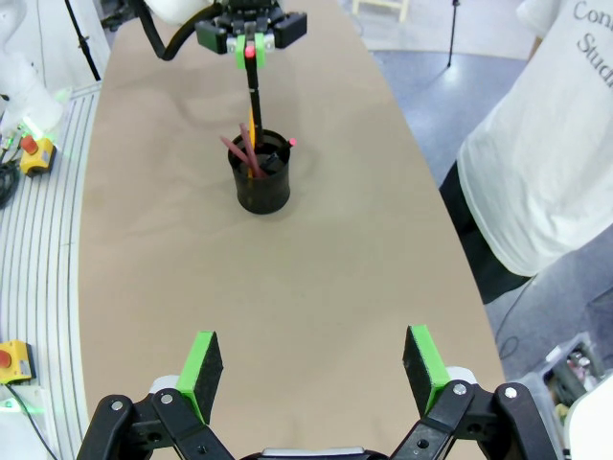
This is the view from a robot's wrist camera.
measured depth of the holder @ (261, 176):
446 mm
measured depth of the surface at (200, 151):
561 mm
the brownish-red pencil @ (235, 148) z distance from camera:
436 mm
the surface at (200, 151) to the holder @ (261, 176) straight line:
180 mm
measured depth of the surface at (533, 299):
1453 mm
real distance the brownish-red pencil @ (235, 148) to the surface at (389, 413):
404 mm
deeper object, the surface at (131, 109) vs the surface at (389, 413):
the surface at (131, 109)
